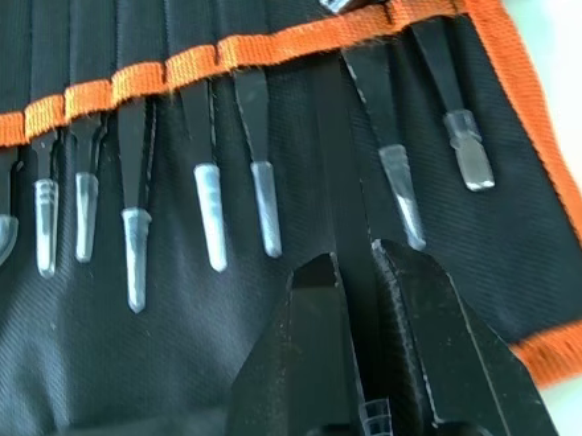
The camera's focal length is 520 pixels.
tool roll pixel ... (552, 229)
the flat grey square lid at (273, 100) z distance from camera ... flat grey square lid not found
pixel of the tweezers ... (333, 149)
